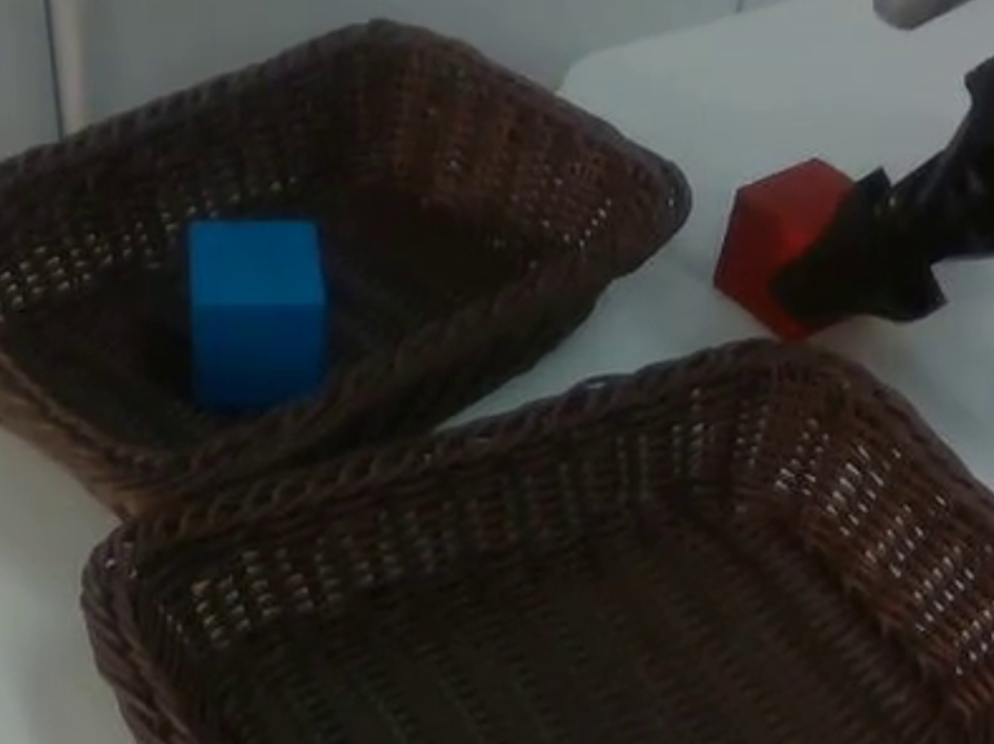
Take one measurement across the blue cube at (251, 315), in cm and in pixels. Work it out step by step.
Actual size ≈ 4.9 cm
Opposite edges: (193, 318), (327, 313)
Size in pixels = sqrt((327 - 193)^2 + (318 - 313)^2) = 134 px
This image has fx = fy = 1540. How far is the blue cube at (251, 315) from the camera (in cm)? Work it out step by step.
Depth = focal length * actual size / size in pixels = 1540 * 4.9 / 134 = 56.3 cm
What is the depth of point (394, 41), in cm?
69.2
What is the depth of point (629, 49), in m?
0.832
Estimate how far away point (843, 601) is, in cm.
54.8
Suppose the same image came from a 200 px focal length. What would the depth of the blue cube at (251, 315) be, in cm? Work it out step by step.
Depth = focal length * actual size / size in pixels = 200 * 4.9 / 134 = 7.3 cm
